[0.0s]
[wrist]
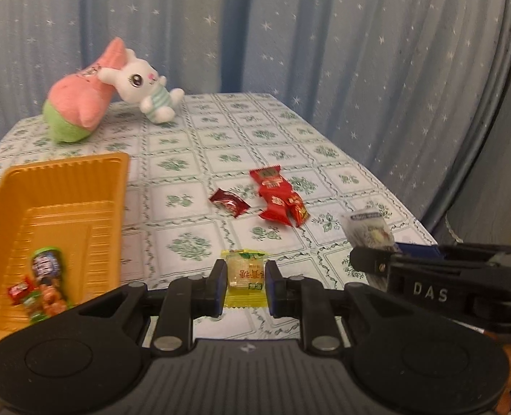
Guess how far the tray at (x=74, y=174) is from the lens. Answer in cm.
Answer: Roughly 31.3 cm
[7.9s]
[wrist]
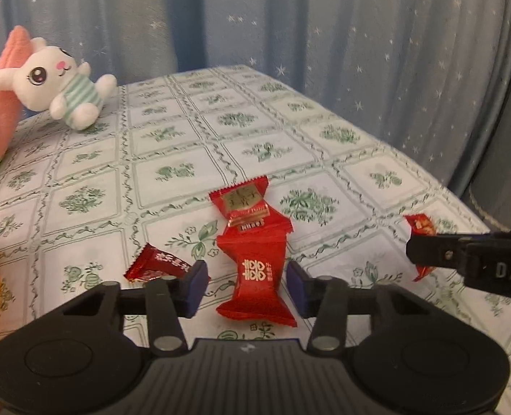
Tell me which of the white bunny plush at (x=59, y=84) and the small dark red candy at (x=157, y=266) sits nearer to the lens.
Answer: The small dark red candy
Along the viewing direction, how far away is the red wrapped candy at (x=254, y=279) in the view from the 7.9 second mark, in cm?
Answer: Roughly 15.2 cm
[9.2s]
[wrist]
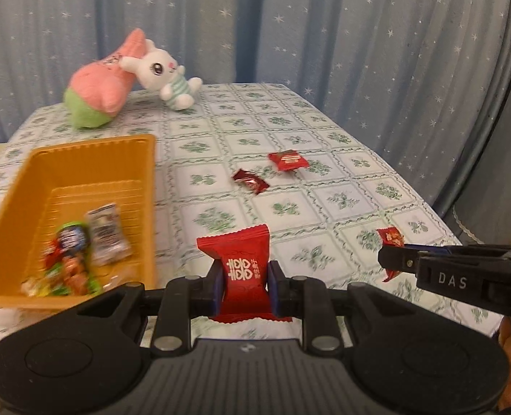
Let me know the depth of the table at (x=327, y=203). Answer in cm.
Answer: Roughly 38.8 cm
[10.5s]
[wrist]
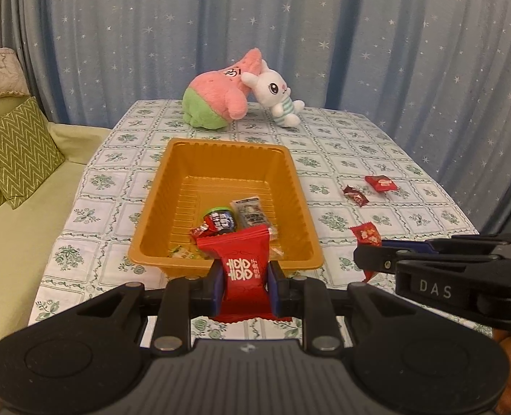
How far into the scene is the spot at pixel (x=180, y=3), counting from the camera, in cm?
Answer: Roughly 71.0 cm
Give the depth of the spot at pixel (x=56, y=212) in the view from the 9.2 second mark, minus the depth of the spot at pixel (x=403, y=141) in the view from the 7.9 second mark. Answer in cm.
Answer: -62.3 cm
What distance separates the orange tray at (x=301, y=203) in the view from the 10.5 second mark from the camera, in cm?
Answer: Roughly 35.7 cm
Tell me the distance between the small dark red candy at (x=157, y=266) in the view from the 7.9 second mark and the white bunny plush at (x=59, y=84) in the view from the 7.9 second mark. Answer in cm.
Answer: Roughly 30.8 cm
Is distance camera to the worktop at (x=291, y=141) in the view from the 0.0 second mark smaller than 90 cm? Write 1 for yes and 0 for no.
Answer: 1
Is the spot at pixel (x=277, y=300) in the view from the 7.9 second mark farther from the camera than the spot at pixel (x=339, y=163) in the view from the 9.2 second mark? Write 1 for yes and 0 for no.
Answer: 0
